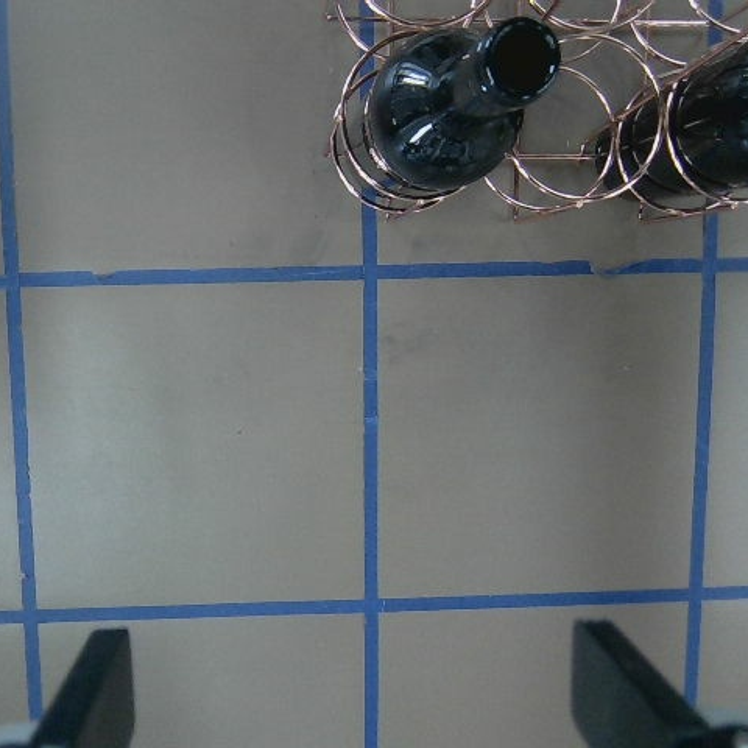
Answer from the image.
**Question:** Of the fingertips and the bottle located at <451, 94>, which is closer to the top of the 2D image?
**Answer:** the bottle located at <451, 94>

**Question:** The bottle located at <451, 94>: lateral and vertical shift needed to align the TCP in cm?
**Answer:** 5.2 centimeters to the right, then 15.5 centimeters up

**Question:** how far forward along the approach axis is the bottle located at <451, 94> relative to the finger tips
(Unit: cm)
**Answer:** 15.2 centimeters

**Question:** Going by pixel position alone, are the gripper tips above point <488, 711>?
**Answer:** yes

